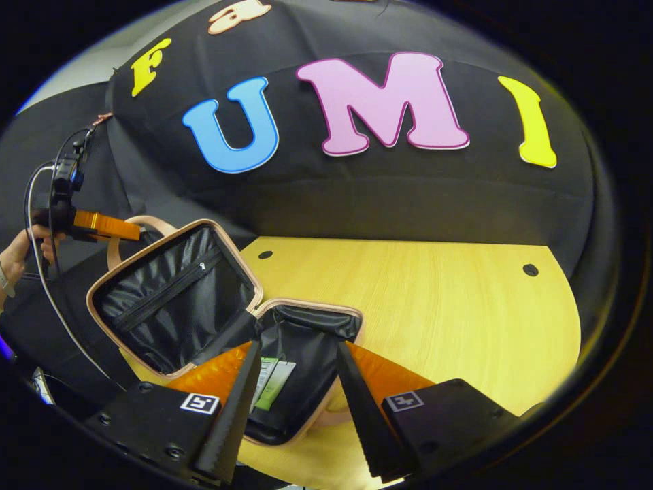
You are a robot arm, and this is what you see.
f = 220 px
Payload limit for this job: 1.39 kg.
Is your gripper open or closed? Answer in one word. Open
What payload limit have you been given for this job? 1.39 kg
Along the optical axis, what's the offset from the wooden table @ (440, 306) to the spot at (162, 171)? 7.5 inches
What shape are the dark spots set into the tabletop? The dark spots on the tabletop are round.
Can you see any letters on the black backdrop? Yes, several colourful letters.
